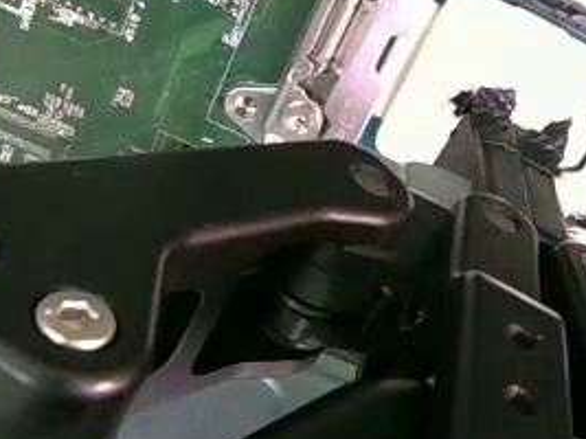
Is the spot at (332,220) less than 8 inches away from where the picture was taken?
Yes.
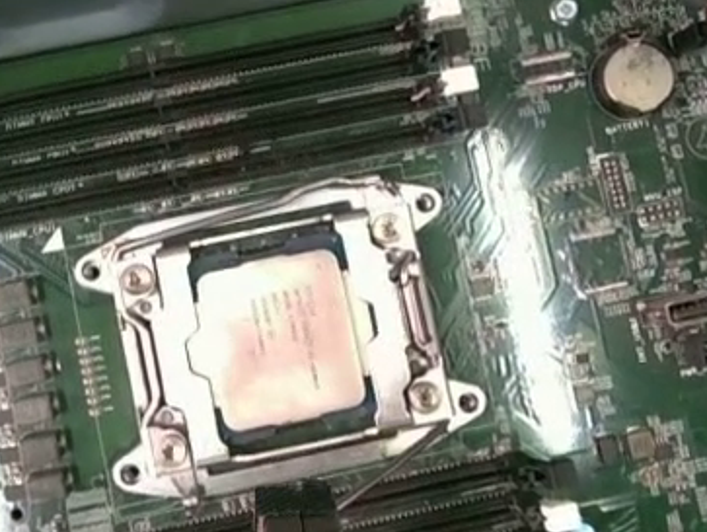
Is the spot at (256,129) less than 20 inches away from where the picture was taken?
Yes.
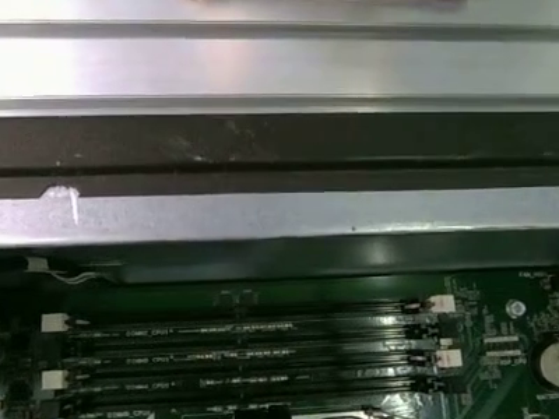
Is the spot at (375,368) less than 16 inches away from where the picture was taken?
Yes.
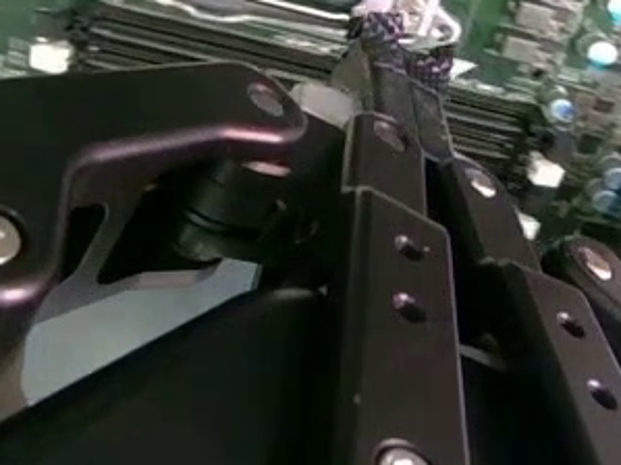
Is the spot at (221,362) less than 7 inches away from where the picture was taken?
Yes.
